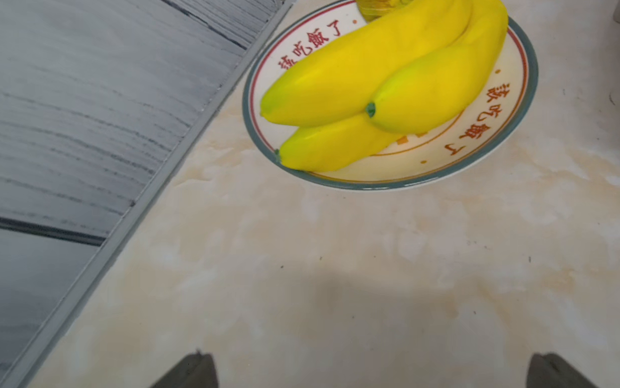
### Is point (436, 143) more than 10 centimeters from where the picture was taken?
yes

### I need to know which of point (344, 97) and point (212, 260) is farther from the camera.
point (212, 260)

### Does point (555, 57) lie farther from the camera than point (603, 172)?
yes

